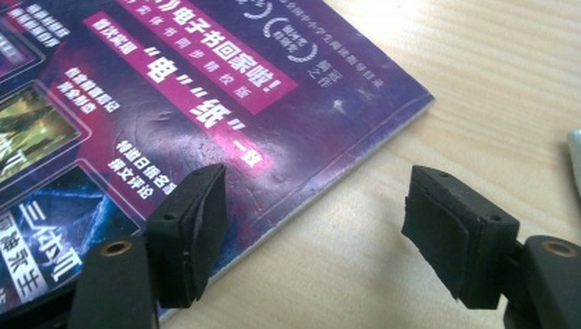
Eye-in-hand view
depth at the cloth near (577, 165): 12 centimetres
extra depth of the point at (32, 33) over the point at (360, 271): 4 centimetres
camera-to-point at (204, 257) distance: 7 centimetres
depth at the point at (321, 259): 11 centimetres
which nearer the point at (313, 213) or the point at (440, 20): The point at (313, 213)
range to the point at (323, 22): 15 centimetres
point-to-point distance the cloth near (577, 165)–the point at (321, 259): 11 centimetres
